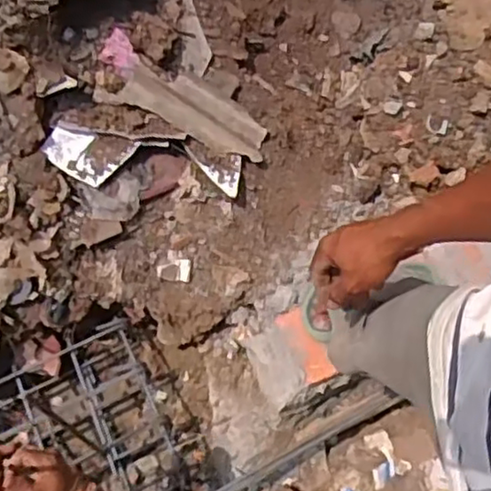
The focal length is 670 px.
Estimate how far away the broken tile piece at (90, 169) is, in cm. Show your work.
Edges: (41, 148), (123, 164)
Actual size ≈ 17.7 cm
Apparent size = √((123 - 41)² + (164 - 148)²) = 84 px
Depth = focal length × actual size / apparent size = 670 × 17.7 / 84 = 141.2 cm
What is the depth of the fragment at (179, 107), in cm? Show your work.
Edges: (94, 89), (262, 159)
Actual size ≈ 39.2 cm
Apparent size = √((262 - 94)² + (159 - 89)²) = 182 px
Depth = focal length × actual size / apparent size = 670 × 39.2 / 182 = 144.3 cm
